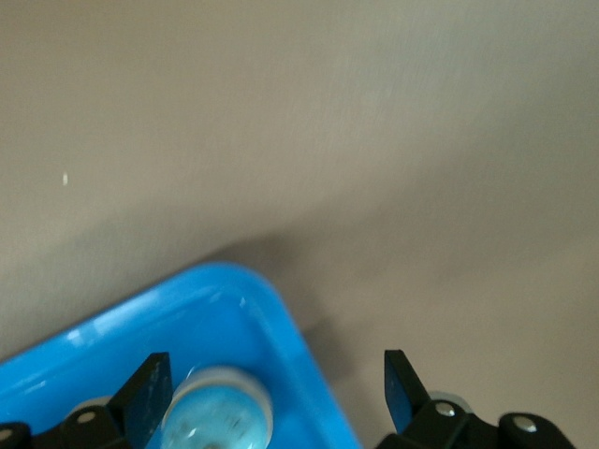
### Estimate depth: point (197, 163). Measure in millimeters. Format: JSON
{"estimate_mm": 205}

### Depth reading at the bell at (218, 412), in millimeters? Format: JSON
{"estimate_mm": 194}

### Depth reading at point (296, 216), in millimeters? Format: JSON
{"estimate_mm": 213}

### 400 mm — is point (307, 354) closer than that to the camera? Format: JSON
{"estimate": true}

### How far would I have to move to get from point (296, 216) to the bell at (218, 412) in a straight line, in millimeters? Format: JSON
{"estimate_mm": 115}

### distance from camera to point (324, 308), in millimeters? Format: JSON
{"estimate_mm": 221}

